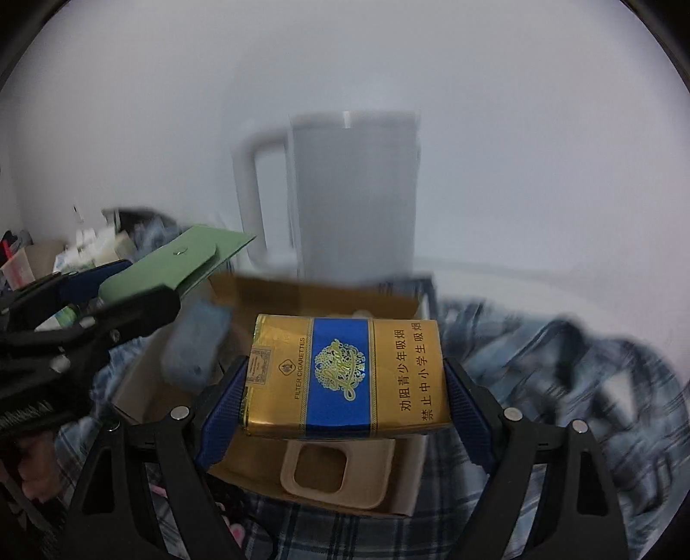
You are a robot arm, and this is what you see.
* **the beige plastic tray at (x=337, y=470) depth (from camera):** 15.5 centimeters
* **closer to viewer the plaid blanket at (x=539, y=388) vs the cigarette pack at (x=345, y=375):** the cigarette pack
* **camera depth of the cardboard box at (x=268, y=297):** 27.2 centimeters
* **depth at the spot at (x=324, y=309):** 26.1 centimeters
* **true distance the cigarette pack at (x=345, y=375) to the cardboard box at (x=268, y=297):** 19.0 centimeters
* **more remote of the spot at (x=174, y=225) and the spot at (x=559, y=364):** the spot at (x=174, y=225)
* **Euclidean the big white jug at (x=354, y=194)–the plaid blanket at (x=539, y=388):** 23.1 centimeters
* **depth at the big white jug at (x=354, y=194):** 22.8 centimeters
